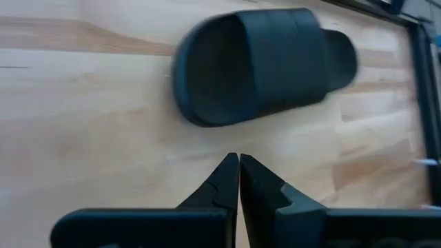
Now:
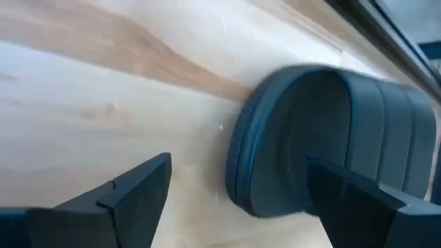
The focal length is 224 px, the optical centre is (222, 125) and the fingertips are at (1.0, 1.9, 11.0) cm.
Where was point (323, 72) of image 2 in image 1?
[223, 19]
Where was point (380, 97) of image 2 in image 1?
[270, 24]
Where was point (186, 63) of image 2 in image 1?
[127, 39]
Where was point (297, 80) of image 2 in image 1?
[202, 32]
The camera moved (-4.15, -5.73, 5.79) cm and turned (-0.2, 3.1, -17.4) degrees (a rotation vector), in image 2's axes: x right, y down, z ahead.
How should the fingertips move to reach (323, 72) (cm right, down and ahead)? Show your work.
In image 1: (223, 19)
Lens distortion: small
With the camera's turn undone = (223, 19) rotated by (0.2, -3.1, 17.4) degrees = (243, 22)
Parallax in x = 243 - 323 = -80 px
Pixels from centre = 243 - 222 = 21 px
Depth = (focal length × move right - pixels from centre × move ahead) / parallax = (224 × (-4.15) - 21 × 5.79) / (-80) = (-929.6 - 121.59) / (-80) = -1051.19 / (-80) = 13.1 cm
Right of the camera = (x - centre x) × depth / focal length = (323 - 222) × 13.1 / 224 = 5.9 cm
Down from the camera = (y - centre y) × depth / focal length = (72 - 125) × 13.1 / 224 = -3.1 cm
From the fingertips = (right, down, depth) - fingertips = (5.9, -3.1, 13.1) - (1.0, 1.9, 11.0) = (4.9, -5.0, 2.1) cm
Between the fingers? no
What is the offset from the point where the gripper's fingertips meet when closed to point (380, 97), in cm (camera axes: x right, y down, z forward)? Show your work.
In image 1: (270, 24)
Lens distortion: small
With the camera's turn undone = (270, 24) rotated by (0.2, -3.1, 17.4) degrees = (285, 41)
Parallax in x = 285 - 380 = -95 px
Pixels from centre = 285 - 222 = 63 px
Depth = (focal length × move right - pixels from centre × move ahead) / parallax = (224 × (-4.15) - 63 × 5.79) / (-95) = (-929.6 - 364.77) / (-95) = -1294.37 / (-95) = 13.6 cm
Right of the camera ≈ 9.7 cm
Down from the camera ≈ -1.8 cm
From the fingertips = (right, down, depth) - fingertips = (9.7, -1.8, 13.6) - (1.0, 1.9, 11.0) = (8.7, -3.7, 2.6) cm
Between the fingers? no
